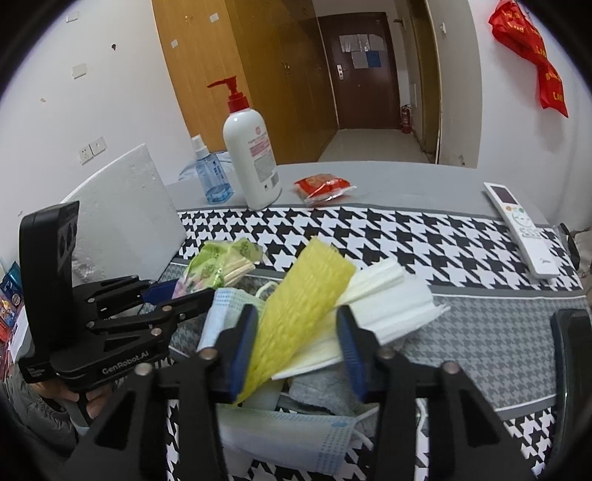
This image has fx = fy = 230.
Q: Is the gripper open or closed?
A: The gripper is open, with its two fingers apart.
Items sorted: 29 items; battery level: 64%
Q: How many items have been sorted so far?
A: 29 items have been sorted so far.
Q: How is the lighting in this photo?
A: Bright indoor light, with dark corners.
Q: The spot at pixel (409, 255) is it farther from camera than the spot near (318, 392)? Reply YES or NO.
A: YES
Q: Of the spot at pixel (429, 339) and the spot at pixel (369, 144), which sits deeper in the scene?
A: the spot at pixel (369, 144)
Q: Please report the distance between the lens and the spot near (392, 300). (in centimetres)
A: approx. 14.1 cm
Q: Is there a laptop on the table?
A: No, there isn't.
